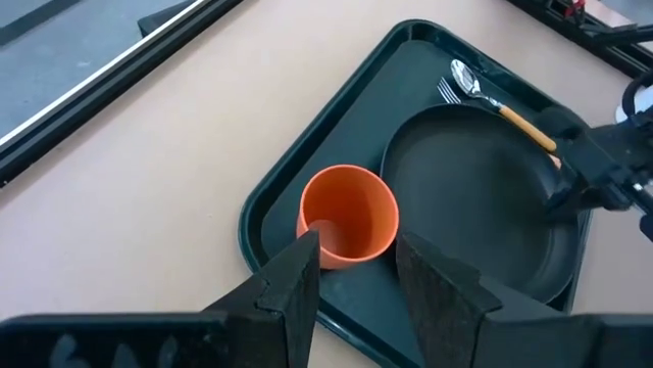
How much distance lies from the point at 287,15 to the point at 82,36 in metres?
1.409

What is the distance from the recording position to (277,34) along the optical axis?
1.519 ft

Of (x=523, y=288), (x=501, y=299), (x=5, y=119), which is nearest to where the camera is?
(x=501, y=299)

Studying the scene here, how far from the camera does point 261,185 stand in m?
0.347

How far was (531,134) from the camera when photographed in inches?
16.68

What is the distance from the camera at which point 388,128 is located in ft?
1.446

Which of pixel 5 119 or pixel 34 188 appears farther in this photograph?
pixel 5 119

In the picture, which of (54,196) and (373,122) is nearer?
(54,196)

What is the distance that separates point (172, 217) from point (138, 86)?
0.556 ft

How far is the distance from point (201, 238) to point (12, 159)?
0.191 m

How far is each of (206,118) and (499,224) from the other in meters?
0.382

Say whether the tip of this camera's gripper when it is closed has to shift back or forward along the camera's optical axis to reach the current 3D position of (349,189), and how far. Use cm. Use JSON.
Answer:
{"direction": "forward", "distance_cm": 18.3}

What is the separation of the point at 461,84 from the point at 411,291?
0.469m

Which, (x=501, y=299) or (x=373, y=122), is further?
(x=373, y=122)

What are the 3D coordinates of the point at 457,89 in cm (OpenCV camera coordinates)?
(19.3, -14.8, 49.5)

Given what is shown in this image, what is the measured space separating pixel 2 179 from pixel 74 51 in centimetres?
140.3

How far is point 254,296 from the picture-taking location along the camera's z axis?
63 mm

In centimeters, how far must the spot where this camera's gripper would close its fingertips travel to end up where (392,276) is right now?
26.8

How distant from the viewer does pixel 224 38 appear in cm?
44.0

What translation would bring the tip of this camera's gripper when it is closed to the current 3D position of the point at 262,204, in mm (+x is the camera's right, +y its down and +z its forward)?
(-80, -1, 238)

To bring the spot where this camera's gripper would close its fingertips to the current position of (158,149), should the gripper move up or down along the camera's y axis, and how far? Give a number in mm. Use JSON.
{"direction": "up", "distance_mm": 61}

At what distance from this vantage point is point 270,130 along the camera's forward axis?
1.313 ft

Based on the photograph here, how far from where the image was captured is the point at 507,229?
1.354 feet

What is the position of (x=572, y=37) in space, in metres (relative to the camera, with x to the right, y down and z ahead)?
(0.464, -0.287, 0.623)

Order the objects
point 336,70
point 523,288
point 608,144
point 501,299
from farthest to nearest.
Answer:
1. point 336,70
2. point 523,288
3. point 608,144
4. point 501,299

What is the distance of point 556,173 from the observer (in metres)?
0.434

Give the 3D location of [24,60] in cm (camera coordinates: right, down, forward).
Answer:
(-120.2, -50.1, 129.3)
